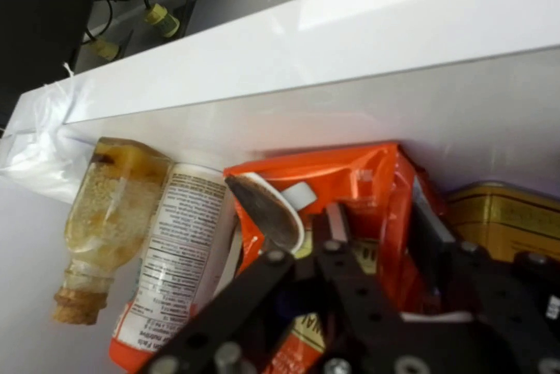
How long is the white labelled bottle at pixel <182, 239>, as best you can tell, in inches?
5.0

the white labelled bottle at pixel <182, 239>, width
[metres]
0.053

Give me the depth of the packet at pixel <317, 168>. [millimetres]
169

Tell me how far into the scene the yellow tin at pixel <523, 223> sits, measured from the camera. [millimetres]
167

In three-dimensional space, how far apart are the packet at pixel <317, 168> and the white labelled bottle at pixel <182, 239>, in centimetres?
13.4

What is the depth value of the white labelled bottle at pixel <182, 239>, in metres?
0.258

